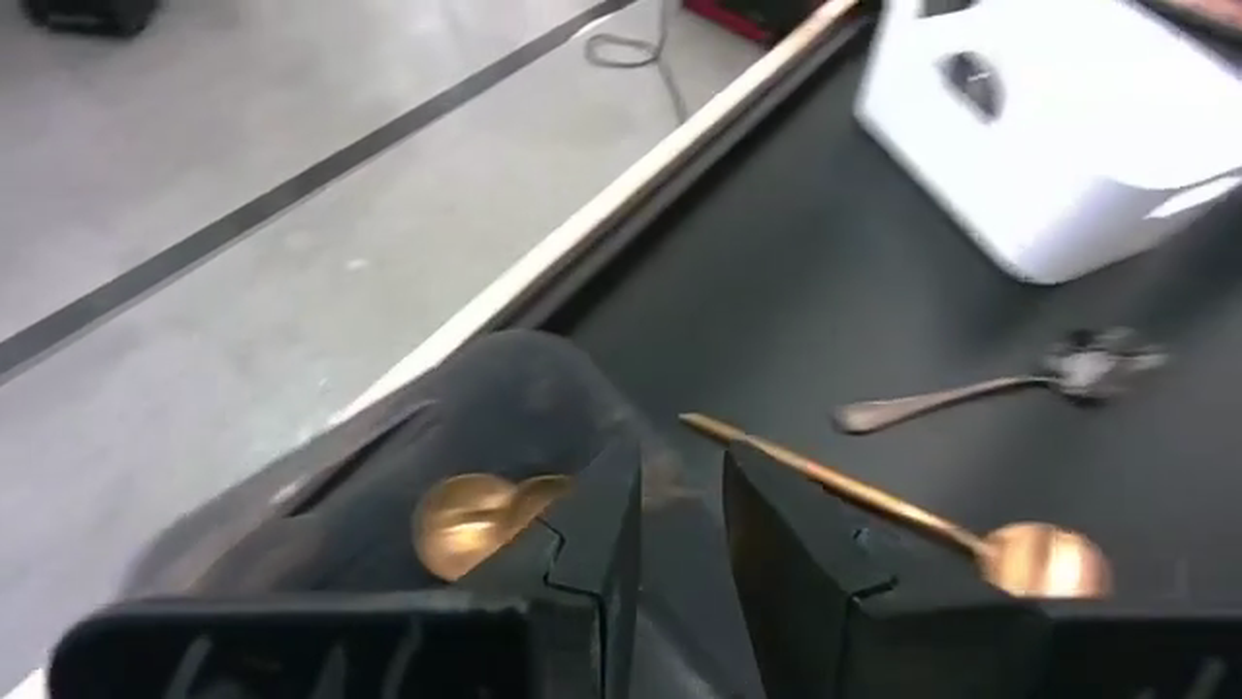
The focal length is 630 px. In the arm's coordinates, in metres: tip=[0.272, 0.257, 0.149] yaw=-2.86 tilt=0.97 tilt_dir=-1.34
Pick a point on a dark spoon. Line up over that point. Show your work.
Dark spoon: at (990, 389)
Where the gripper would land: (629, 643)
Offset right in the picture ≈ 0.179 m
Offset up in the picture ≈ 0.117 m
Picture right, in the arm's axes = (cos(yaw), sin(yaw)) = (cos(-2.86), sin(-2.86)) = (-0.961, -0.278)
Picture up, in the arm's axes = (-sin(yaw), cos(yaw)) = (0.278, -0.961)
Move = offset right × picture right + offset up × picture up = 0.179 × (-0.961, -0.278) + 0.117 × (0.278, -0.961) = (-0.139, -0.162) m
Target = tip + move = (0.272, 0.257) + (-0.139, -0.162) = (0.133, 0.095) m
Length of the move = √((-0.139)² + (-0.162)²) = 0.213 m
Lined up already (within 0.02 m)? 0.213 ≥ 0.02, so no
